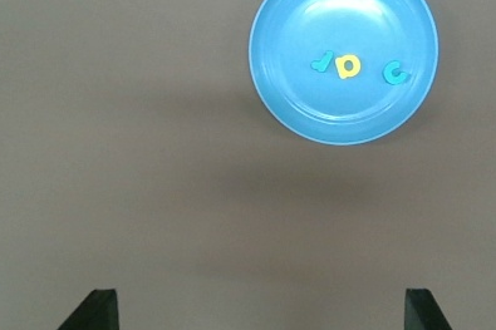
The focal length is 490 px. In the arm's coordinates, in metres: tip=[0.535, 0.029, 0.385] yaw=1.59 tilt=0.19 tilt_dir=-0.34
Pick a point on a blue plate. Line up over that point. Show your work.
Blue plate: pixel (344, 35)
Where the gripper would land: (307, 80)
Error right in the picture: about 0.040 m
Error up in the picture: about 0.048 m
Picture right, in the arm's axes = (cos(yaw), sin(yaw)) = (cos(1.59), sin(1.59)) = (-0.019, 1.000)
Picture up, in the arm's axes = (-sin(yaw), cos(yaw)) = (-1.000, -0.019)
Move = error right * picture right + error up * picture up = 0.040 * (-0.019, 1.000) + 0.048 * (-1.000, -0.019) = (-0.049, 0.039) m
Target = tip + move = (0.535, 0.029) + (-0.049, 0.039) = (0.486, 0.068) m
Length of the move = sqrt((-0.049)^2 + 0.039^2) = 0.063 m
Lined up already (within 0.02 m)? 0.063 >= 0.02, so no
